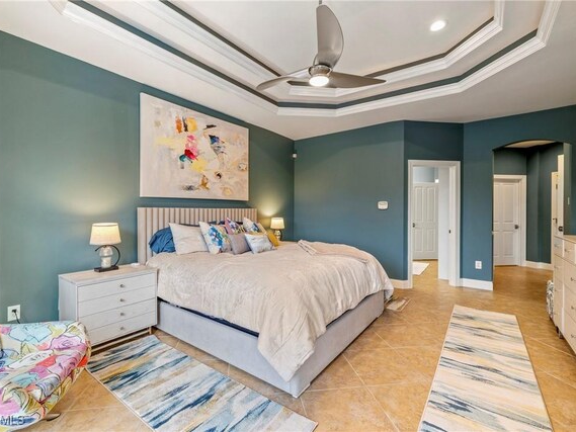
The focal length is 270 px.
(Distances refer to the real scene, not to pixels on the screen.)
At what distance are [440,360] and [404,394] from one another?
672 mm

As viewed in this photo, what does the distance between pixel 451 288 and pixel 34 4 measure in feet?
19.9

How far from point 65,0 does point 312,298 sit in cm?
292

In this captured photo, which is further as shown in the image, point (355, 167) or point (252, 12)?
point (355, 167)

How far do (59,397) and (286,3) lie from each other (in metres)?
3.22

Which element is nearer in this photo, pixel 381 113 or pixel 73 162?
pixel 73 162

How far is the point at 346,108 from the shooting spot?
442 cm

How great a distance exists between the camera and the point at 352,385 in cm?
205

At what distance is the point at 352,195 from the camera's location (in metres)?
5.25

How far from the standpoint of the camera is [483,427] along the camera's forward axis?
170 centimetres

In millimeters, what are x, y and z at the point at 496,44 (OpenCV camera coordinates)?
(2080, -1724, 2806)

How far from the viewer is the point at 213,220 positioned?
4.03 meters

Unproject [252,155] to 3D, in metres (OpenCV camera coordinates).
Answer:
(-0.66, -1.10, 4.90)

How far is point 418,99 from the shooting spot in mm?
3827

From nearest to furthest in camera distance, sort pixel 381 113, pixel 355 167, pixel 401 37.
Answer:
pixel 401 37 < pixel 381 113 < pixel 355 167

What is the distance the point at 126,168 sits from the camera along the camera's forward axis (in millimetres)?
3103

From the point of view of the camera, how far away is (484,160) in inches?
185

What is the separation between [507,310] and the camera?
3653 millimetres

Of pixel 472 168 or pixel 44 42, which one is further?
pixel 472 168

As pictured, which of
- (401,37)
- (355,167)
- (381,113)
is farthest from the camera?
(355,167)

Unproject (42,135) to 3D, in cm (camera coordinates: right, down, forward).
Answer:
(-232, -76, 247)

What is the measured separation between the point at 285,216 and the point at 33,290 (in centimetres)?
412

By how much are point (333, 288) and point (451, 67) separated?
298 centimetres
